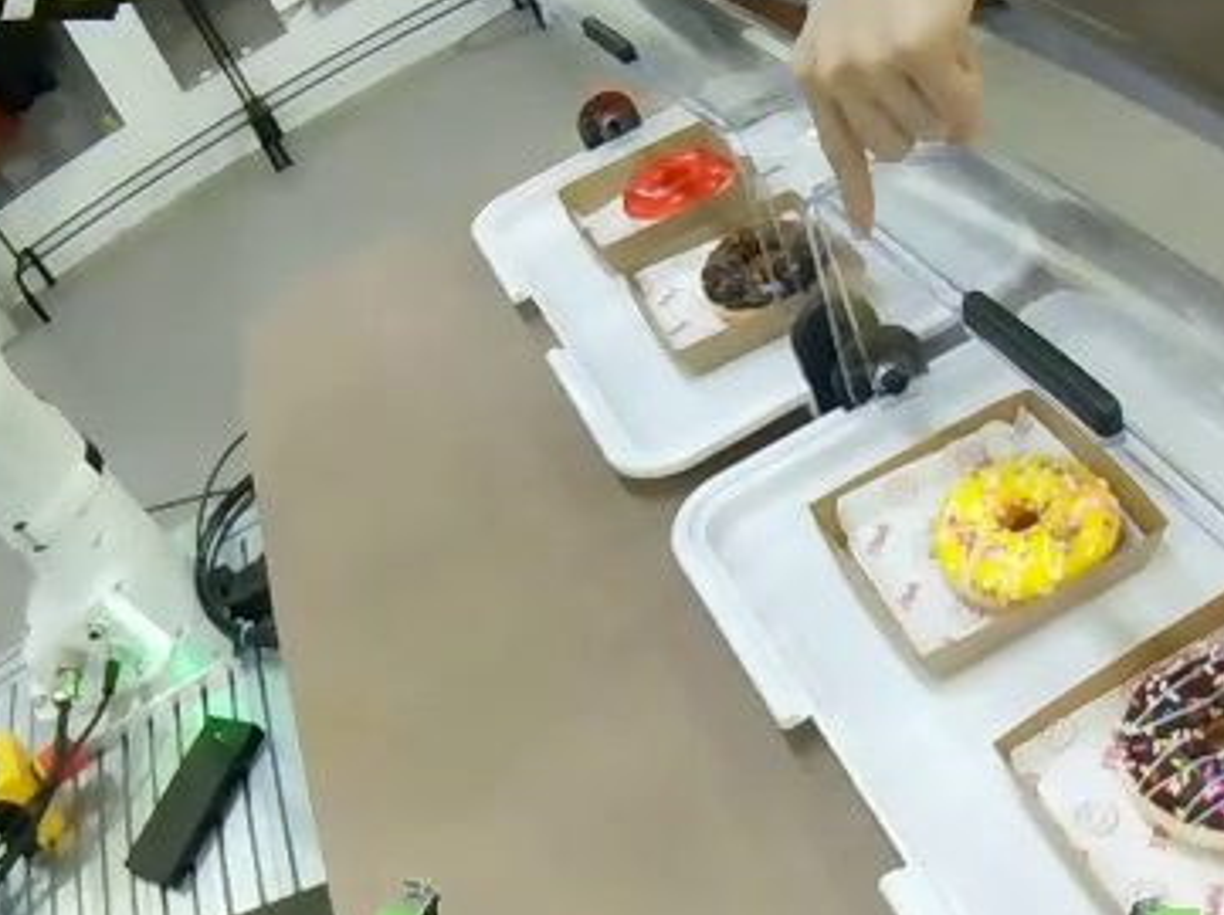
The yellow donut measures 9 cm across.
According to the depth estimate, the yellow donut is 60 cm from the camera.
